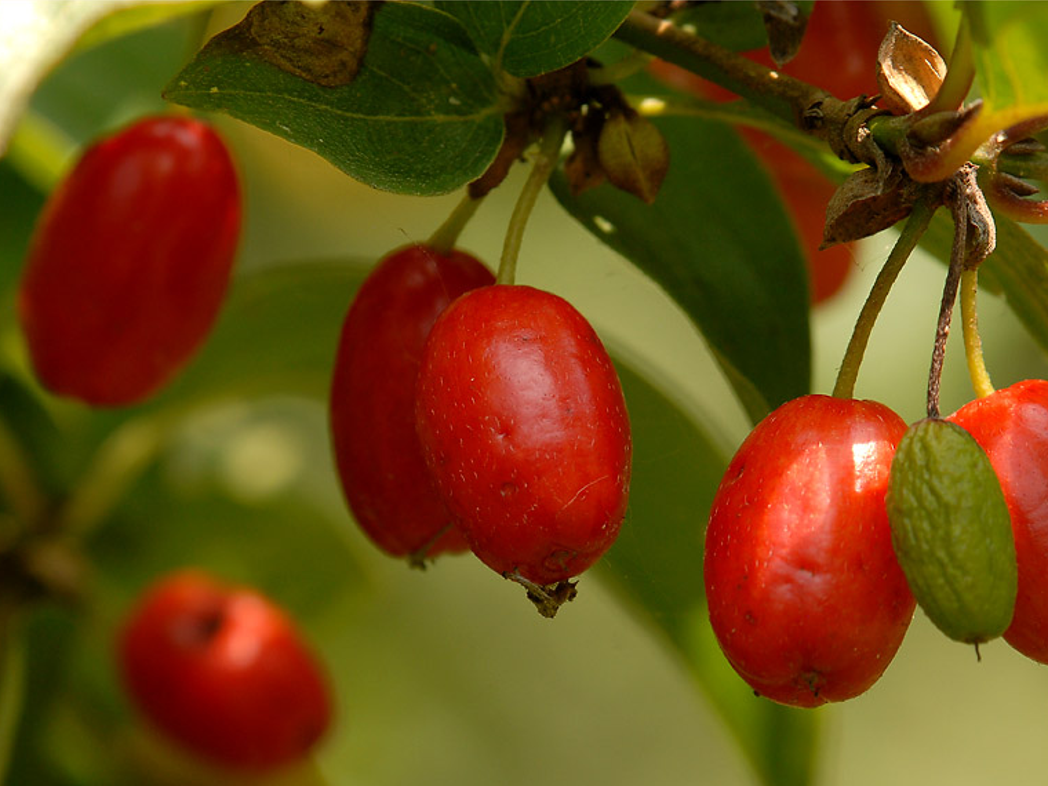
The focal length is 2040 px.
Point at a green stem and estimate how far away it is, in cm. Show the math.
Pixel: (748, 119)
Edges: (629, 94), (852, 166)
Apparent span = √((852 − 629)² + (166 − 94)²) = 234 px
Actual span ≈ 1.5 cm
Distance from the camera = focal length × actual span / apparent span = 2040 × 1.5 / 234 = 13.1 cm
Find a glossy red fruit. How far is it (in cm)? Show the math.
Pixel: (392, 397)
Edges: (384, 549), (408, 246)
Apparent span = √((408 − 384)² + (549 − 246)²) = 304 px
Actual span ≈ 1.8 cm
Distance from the camera = focal length × actual span / apparent span = 2040 × 1.8 / 304 = 12.1 cm
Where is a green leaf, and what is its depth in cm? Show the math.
Pixel: (717, 255)
Edges: (659, 120), (803, 393)
Apparent span = √((803 − 659)² + (393 − 120)²) = 309 px
Actual span ≈ 2.0 cm
Distance from the camera = focal length × actual span / apparent span = 2040 × 2.0 / 309 = 13.2 cm
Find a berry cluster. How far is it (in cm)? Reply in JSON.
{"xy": [862, 575], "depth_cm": 10.2}
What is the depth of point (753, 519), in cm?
10.4
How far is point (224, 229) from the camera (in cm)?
14.5
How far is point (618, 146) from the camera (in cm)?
12.4
